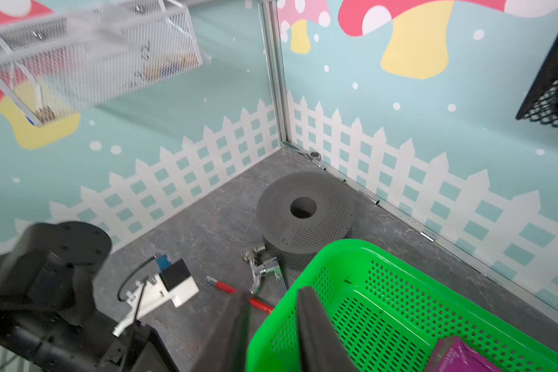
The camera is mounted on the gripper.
To center on the purple pack, the arm must translate right.
The side of the gripper that the green basket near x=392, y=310 is on is the right.
For the fingertips to be even with the green basket, the arm must advance 19.2 centimeters.
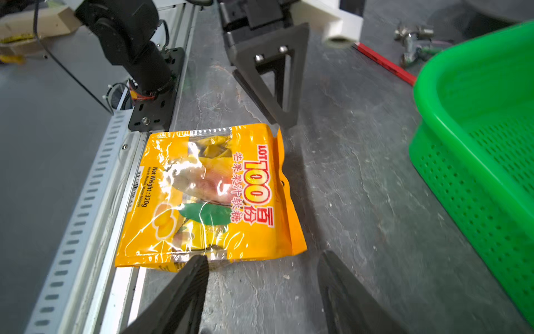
To center on the orange candy pack, the arm must translate left.
The side of the gripper that the green basket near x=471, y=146 is on is the right.
For the fingertips to be even with the orange candy pack, the arm must advance 8.2 centimeters.
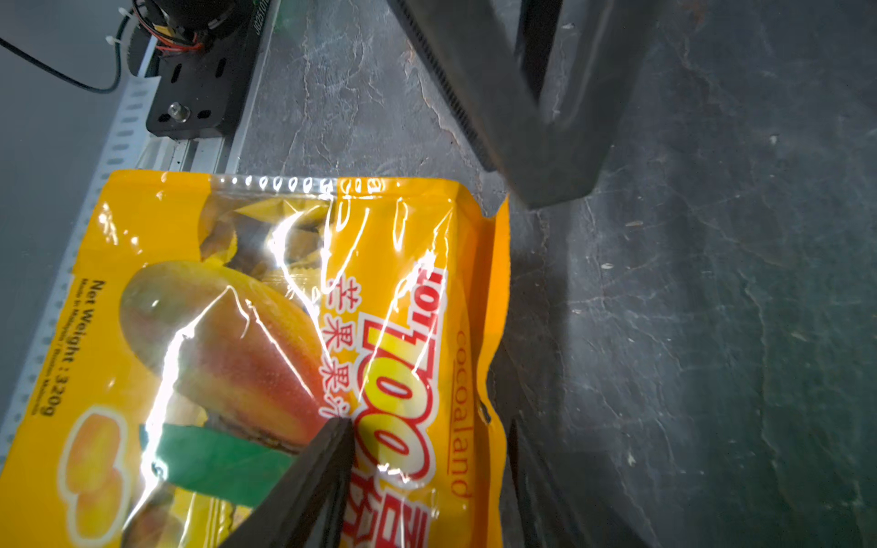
To center on the orange candy pack, the arm must translate left.
For the fingertips to be even with the orange candy pack, the arm must advance 2.2 centimeters.
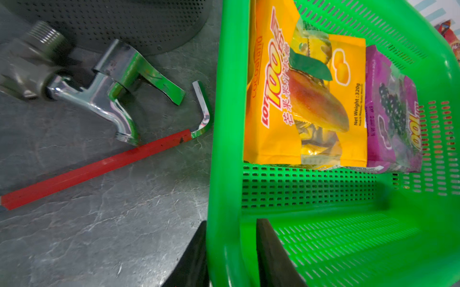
To center on the dark perforated disc, the arm must translate left.
For the fingertips to be even with the dark perforated disc, the arm must advance 12.7 centimeters.
